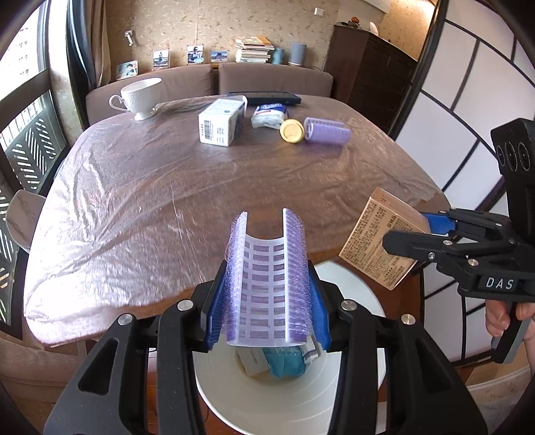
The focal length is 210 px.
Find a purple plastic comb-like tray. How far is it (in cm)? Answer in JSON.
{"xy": [267, 281], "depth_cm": 9.2}
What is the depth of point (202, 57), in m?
1.13
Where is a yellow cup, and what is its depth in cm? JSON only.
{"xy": [292, 131], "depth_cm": 28.6}
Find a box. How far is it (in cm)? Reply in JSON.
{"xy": [378, 247], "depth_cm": 13.6}
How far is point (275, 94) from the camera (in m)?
0.40
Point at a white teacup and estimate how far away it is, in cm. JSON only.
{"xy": [140, 97], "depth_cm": 26.8}
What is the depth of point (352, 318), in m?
0.07
